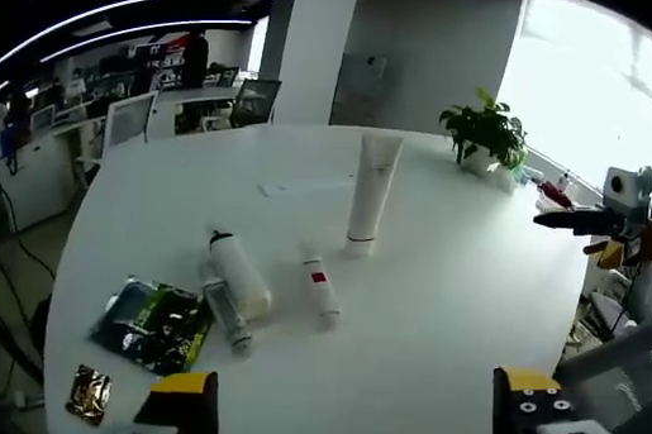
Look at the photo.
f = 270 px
Query: the tall white tube at (380, 149) how wide
Measure in centimeters. No need to be exact. Reply in plain English.
Result: Looks like 4 cm.
Query: Estimate depth: the potted plant at (486, 137). Measure in centimeters. No need to be exact. Reply in plain English.
Result: The camera is 90 cm from the potted plant at (486, 137).
Query: which of the tall white tube at (380, 149) and the white bottle at (250, 292) does the camera see from farther away
Reply in plain English.
Result: It's the tall white tube.
